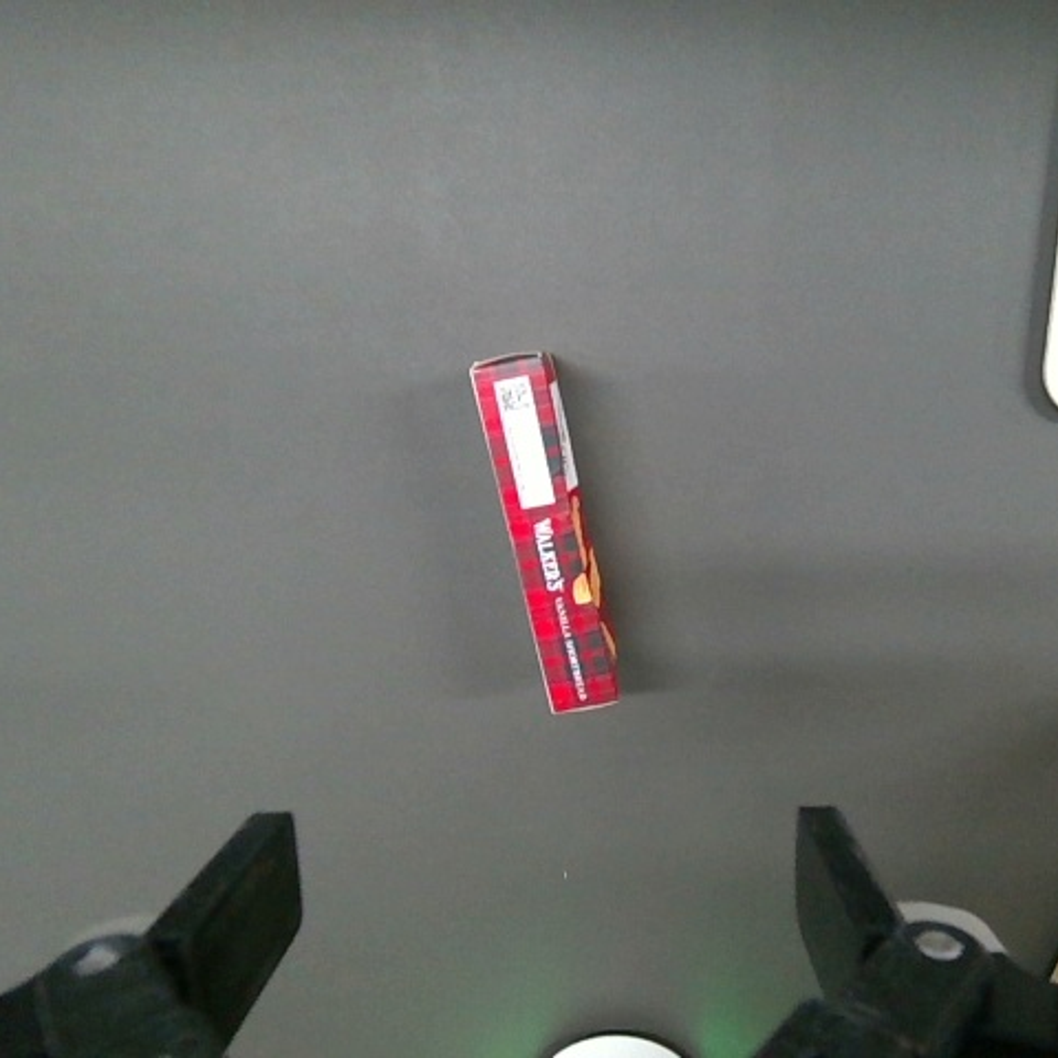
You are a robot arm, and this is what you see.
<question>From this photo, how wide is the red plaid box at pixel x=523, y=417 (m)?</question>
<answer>0.042 metres</answer>
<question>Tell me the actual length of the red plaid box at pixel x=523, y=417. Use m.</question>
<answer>0.212 metres</answer>
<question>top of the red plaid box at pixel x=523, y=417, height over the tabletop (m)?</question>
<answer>0.101 metres</answer>
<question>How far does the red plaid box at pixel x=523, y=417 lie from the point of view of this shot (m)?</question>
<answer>0.479 metres</answer>
